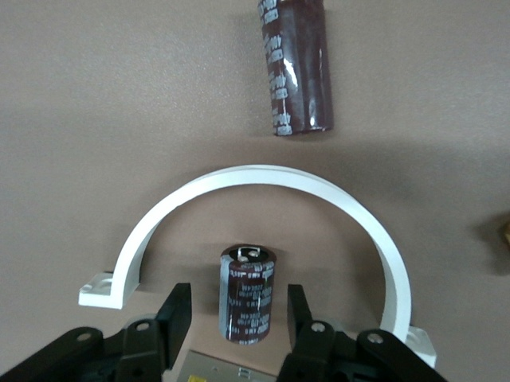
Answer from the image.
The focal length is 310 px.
Depth reading at the electrolytic capacitor at (248, 293) (cm)? Round it. Answer in a sentence.
The depth is 16 cm.
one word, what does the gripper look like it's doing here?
Grasping
How wide should I open the fingers to get around the electrolytic capacitor at (248, 293) (cm)? Round it. Tell me briefly.
Best guess: 3 cm.
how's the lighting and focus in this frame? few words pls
Dim, uneven light, slightly soft focus
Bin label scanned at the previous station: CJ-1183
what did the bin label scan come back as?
The bin label scanned as CJ-1183.
Measure longest side of the electrolytic capacitor at (248, 293). Give it in cm. Round it. Answer in a sentence.
It's about 5 cm long.
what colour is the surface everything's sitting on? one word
Beige
